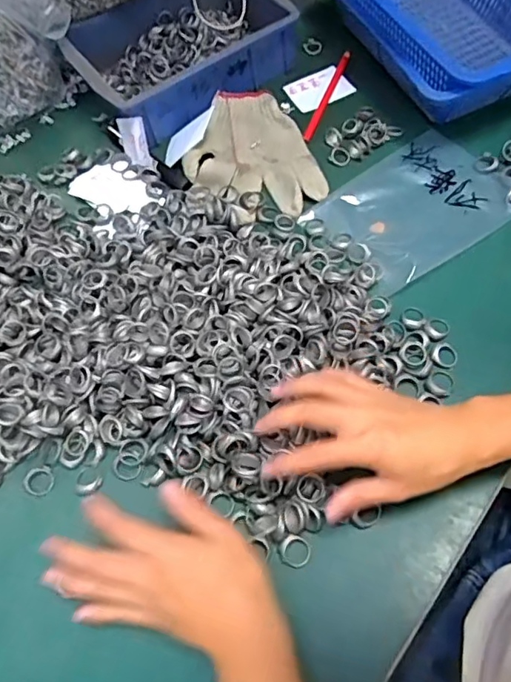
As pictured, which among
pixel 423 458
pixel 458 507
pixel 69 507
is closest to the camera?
pixel 423 458

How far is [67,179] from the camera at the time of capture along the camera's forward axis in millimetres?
651

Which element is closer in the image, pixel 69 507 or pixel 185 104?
pixel 69 507

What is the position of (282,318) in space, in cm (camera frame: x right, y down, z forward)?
(2.6, -2.1, 50.1)

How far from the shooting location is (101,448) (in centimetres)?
48.6

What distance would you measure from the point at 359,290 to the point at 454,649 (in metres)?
0.311

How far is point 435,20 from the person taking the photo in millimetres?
662

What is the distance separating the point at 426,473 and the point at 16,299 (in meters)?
0.410

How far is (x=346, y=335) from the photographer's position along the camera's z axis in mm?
484

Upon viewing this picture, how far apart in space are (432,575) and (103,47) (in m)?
0.708

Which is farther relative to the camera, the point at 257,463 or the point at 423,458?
the point at 257,463

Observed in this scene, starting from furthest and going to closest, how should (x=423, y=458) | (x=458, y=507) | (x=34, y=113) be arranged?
(x=34, y=113), (x=458, y=507), (x=423, y=458)

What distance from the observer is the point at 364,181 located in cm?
58.7

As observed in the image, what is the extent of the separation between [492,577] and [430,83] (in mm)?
492

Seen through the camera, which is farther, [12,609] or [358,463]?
[12,609]

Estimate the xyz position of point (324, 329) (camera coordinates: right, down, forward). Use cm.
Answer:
(6.3, -1.1, 49.6)

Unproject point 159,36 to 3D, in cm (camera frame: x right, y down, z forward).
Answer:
(-12.2, -39.5, 72.2)

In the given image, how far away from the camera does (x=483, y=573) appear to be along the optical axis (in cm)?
50.4

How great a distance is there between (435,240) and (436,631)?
0.348 m

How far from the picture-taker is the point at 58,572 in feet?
1.340

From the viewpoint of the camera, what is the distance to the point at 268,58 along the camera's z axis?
0.655 m

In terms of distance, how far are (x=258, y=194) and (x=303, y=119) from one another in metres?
0.130

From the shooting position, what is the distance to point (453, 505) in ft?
1.392
